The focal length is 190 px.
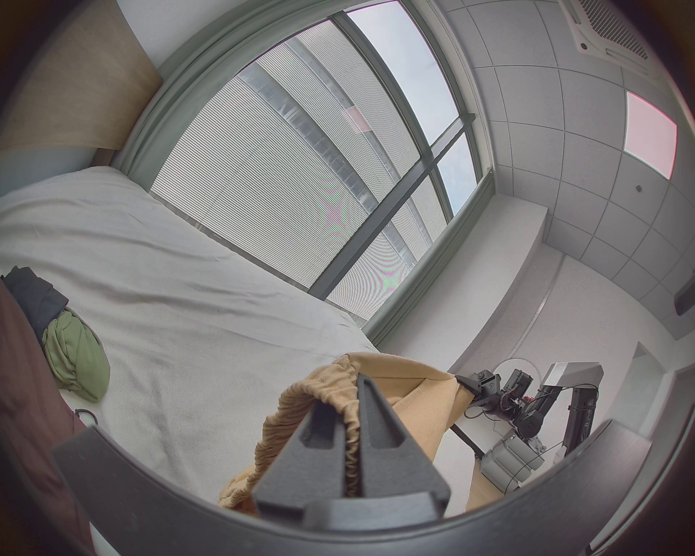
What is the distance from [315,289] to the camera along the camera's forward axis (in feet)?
5.115

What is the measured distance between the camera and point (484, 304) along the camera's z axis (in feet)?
5.679

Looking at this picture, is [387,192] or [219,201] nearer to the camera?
[219,201]

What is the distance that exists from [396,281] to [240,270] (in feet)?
5.113

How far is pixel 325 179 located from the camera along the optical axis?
121.7cm

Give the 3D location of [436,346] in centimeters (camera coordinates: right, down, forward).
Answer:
(95.6, 73.8, 184.4)

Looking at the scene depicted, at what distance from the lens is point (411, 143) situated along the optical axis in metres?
1.429

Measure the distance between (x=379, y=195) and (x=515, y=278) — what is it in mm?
1729

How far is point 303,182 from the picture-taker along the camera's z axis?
45.24 inches

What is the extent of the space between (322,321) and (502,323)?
8.172ft

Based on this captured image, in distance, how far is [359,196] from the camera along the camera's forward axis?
1.429m

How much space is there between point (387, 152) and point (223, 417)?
1.779 meters

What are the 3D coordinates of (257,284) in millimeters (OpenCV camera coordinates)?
(-429, 30, 852)

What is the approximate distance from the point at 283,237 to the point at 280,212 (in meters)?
0.176

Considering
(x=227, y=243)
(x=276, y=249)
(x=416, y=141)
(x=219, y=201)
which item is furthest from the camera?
(x=416, y=141)

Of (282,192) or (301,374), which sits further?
(282,192)

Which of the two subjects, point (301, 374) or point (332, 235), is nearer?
point (301, 374)

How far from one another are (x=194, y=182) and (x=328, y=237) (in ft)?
3.244

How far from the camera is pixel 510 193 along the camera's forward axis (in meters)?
1.974

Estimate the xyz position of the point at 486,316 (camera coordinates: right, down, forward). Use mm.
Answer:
(1458, 403, 1674)

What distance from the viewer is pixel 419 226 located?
1819 millimetres

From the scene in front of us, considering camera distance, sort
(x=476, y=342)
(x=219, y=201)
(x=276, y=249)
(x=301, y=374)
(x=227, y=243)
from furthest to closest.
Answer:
(x=476, y=342) → (x=276, y=249) → (x=227, y=243) → (x=219, y=201) → (x=301, y=374)

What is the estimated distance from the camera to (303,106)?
895 millimetres
